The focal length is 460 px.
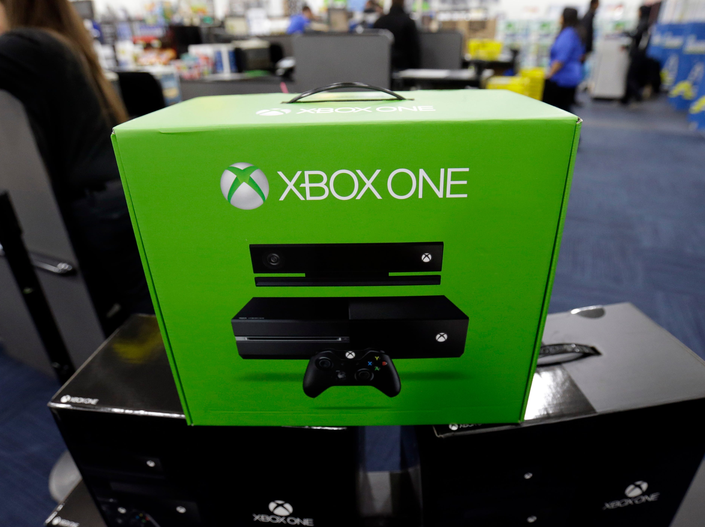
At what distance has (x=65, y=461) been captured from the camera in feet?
4.22

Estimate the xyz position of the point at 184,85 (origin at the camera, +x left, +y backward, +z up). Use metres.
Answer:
(0.75, -2.09, 0.80)

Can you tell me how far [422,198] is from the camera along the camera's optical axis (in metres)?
0.43

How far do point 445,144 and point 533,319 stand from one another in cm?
22

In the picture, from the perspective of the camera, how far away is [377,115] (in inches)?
16.6

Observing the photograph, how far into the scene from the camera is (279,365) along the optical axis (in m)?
0.53

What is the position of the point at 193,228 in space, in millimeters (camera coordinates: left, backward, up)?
(154, -448, 33)

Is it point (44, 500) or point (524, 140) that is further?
point (44, 500)

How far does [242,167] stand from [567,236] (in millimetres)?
2595

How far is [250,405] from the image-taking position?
0.56 metres

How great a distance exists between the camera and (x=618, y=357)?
76 centimetres

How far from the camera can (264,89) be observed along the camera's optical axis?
1.99m

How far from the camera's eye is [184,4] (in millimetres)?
8086

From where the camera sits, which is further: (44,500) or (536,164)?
(44,500)

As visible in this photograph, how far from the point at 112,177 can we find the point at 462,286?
107 centimetres

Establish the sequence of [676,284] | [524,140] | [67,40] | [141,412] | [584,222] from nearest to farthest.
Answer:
[524,140] → [141,412] → [67,40] → [676,284] → [584,222]

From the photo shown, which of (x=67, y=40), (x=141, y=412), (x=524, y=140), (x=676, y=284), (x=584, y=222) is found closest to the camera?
(x=524, y=140)

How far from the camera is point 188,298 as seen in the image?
488 mm

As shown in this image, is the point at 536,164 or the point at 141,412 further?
the point at 141,412

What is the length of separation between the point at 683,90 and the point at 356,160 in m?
7.89

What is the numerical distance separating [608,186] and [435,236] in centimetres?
357

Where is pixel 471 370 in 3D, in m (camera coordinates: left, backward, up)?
(-0.14, -0.53, -0.12)

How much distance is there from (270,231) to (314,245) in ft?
0.15
